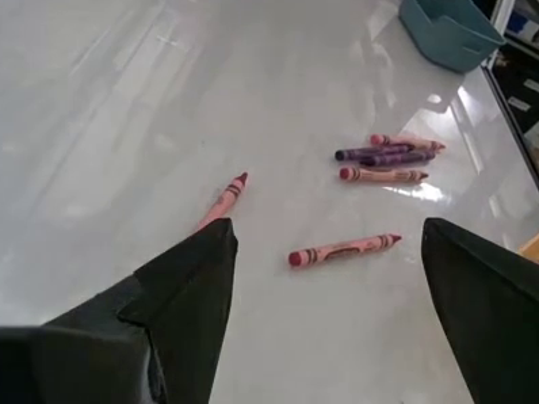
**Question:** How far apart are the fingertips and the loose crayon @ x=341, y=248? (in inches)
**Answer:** 6.9 in

